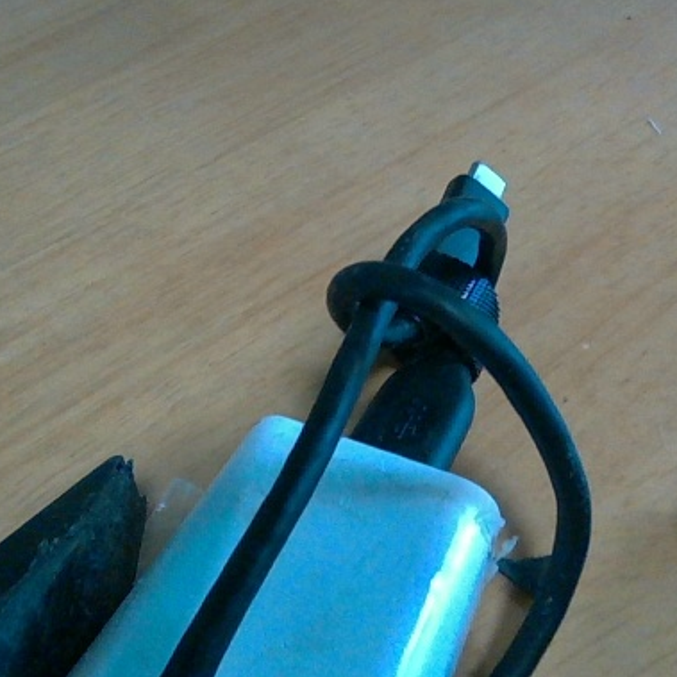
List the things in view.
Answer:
A white, rounded box-shaped device, a looped black cable with a metal-tipped plug, and a dark gripper finger at the left edge.
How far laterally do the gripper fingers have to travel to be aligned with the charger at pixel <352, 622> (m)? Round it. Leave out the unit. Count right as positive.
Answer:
-0.01
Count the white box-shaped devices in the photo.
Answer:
One
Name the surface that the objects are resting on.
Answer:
A light brown wooden surface
